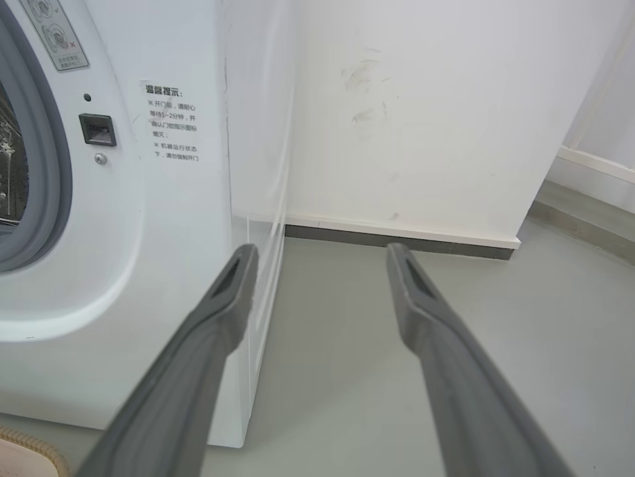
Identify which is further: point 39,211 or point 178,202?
point 39,211

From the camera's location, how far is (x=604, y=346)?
730 millimetres

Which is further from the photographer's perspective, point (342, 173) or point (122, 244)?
point (342, 173)

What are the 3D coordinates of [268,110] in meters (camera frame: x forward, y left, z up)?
(0.367, 0.055, 0.145)

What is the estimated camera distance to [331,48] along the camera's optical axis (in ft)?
2.325

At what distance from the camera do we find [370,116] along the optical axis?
0.786 meters

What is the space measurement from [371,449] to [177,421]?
22.04 inches

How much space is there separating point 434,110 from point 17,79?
76.3 centimetres

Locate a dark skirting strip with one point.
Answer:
(398, 239)

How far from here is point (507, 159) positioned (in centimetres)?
82.6

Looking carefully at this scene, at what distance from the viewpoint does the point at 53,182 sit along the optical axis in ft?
0.852

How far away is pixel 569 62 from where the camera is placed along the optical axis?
697 mm

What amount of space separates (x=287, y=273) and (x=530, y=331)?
1.965 ft

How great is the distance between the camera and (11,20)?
19.8 cm

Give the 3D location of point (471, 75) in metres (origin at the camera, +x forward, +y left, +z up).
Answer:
(0.723, -0.345, 0.367)

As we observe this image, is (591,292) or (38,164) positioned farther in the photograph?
(591,292)

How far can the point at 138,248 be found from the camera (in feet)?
0.892

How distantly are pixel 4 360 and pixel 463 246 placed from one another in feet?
3.305
